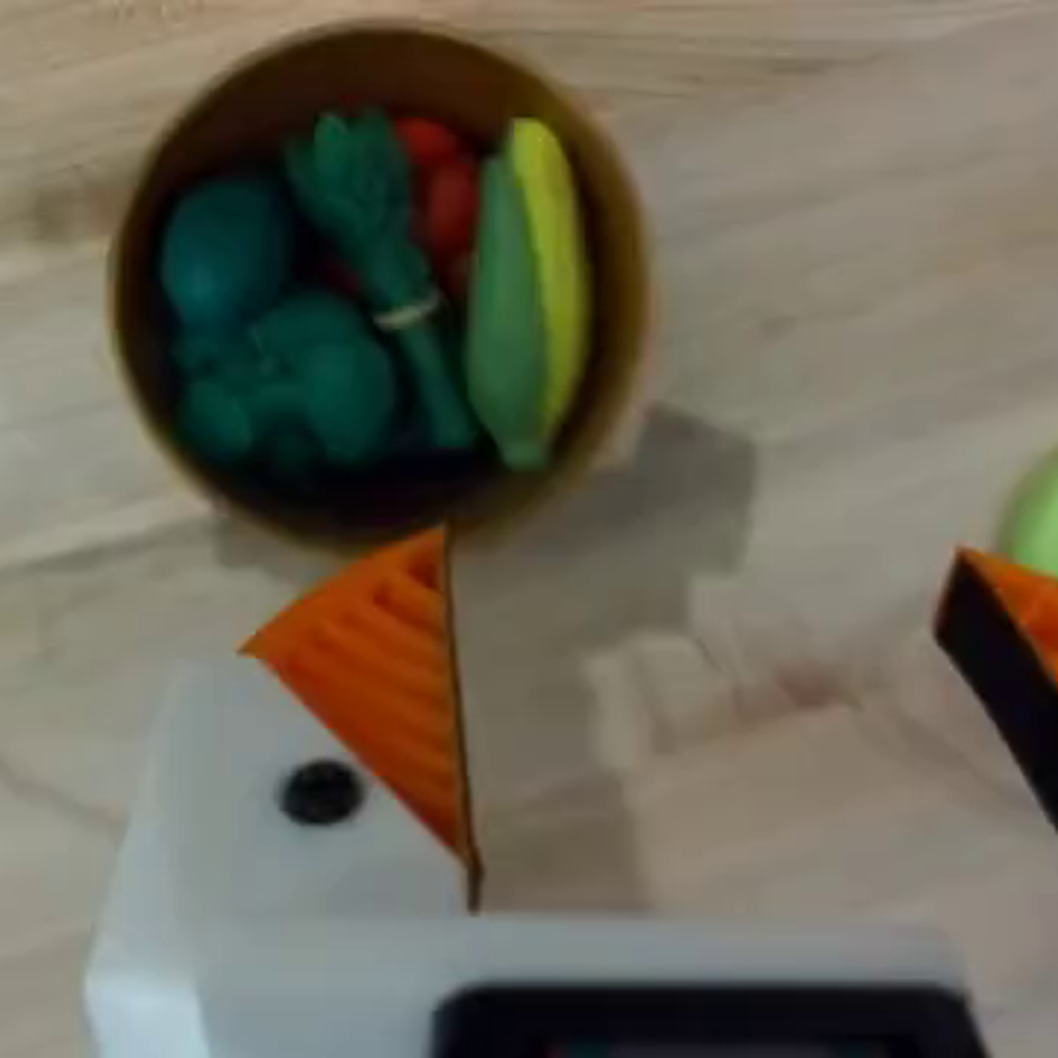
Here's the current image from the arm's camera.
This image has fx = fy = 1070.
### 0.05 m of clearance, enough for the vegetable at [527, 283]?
yes

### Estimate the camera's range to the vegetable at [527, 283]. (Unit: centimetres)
It's roughly 28.5 cm from the lens.

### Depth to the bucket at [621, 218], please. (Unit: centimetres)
I'd say 29.5 cm.

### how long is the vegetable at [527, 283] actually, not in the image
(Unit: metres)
0.096 m.

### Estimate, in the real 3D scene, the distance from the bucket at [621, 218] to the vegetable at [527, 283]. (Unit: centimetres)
Approximately 3.5 cm.

